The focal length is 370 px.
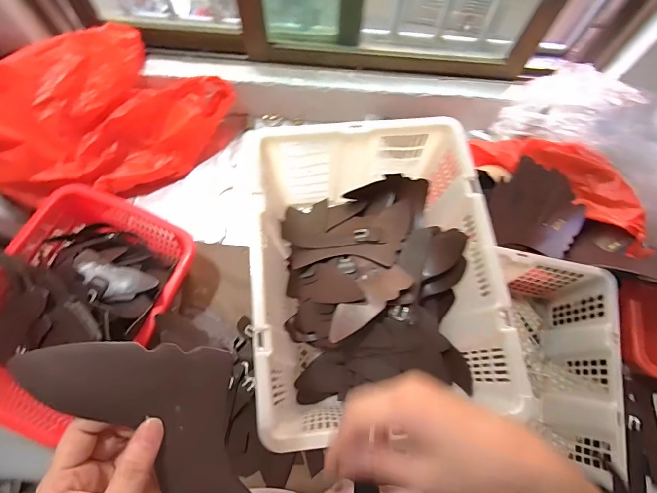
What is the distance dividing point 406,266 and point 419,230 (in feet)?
0.190

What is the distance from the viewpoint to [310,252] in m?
0.566

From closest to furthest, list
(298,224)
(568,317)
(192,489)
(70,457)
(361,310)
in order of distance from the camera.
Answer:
(70,457), (192,489), (361,310), (298,224), (568,317)

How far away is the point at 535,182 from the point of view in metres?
0.732

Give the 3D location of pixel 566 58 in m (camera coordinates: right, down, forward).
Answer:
(0.584, -0.461, 0.897)

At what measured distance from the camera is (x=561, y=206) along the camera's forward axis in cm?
74.2

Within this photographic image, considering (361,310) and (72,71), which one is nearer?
(361,310)

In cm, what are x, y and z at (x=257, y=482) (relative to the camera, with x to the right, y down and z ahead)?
(-12.6, 41.8, 64.8)

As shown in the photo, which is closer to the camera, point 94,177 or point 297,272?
point 297,272

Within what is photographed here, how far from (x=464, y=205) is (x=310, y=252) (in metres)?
0.233

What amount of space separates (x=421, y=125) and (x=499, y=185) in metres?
0.297

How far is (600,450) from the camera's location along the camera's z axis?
1.833ft

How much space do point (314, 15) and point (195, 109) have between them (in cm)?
32.4

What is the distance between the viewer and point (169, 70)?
81.9cm

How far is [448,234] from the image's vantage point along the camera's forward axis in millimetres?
520

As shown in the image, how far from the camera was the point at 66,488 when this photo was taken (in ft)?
0.771

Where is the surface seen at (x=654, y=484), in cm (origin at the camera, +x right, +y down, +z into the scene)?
(56.0, 40.9, 62.9)

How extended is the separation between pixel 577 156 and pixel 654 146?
11.1 centimetres

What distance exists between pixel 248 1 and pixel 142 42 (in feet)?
0.868

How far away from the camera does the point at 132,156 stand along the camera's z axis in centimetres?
81.5

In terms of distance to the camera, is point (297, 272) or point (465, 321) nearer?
point (465, 321)

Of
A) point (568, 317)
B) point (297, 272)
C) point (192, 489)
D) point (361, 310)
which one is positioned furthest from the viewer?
point (568, 317)

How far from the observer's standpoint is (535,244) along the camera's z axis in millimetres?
737
